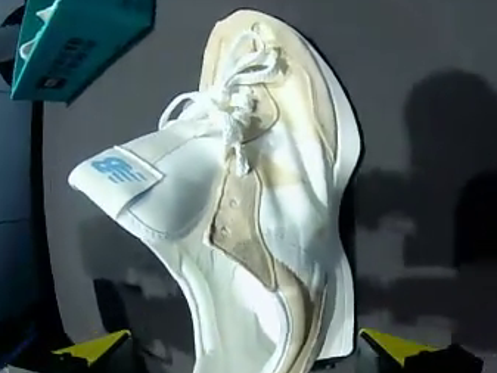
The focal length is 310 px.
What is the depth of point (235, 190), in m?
0.158
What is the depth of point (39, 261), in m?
2.075
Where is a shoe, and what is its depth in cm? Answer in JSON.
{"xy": [230, 193], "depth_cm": 15.7}
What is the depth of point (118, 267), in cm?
47.2
